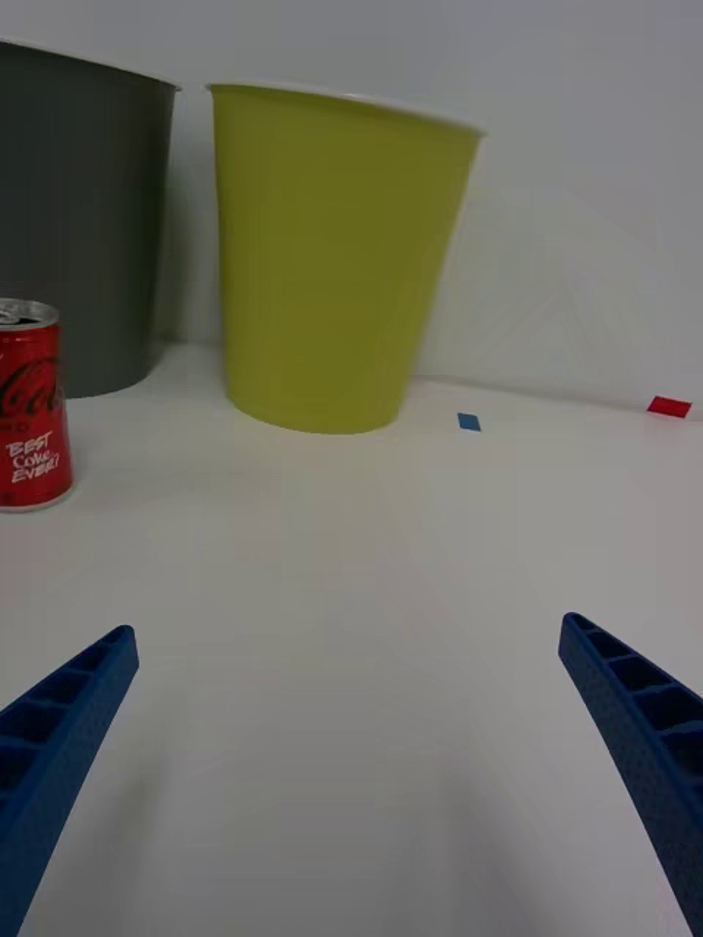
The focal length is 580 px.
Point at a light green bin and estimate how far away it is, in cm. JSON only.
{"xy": [339, 264], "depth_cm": 39.3}
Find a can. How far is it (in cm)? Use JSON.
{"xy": [30, 407], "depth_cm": 28.5}
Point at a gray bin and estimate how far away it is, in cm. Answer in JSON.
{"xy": [73, 220], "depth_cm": 38.5}
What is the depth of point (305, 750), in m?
0.21
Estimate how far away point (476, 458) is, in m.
0.46
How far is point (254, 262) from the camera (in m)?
0.41
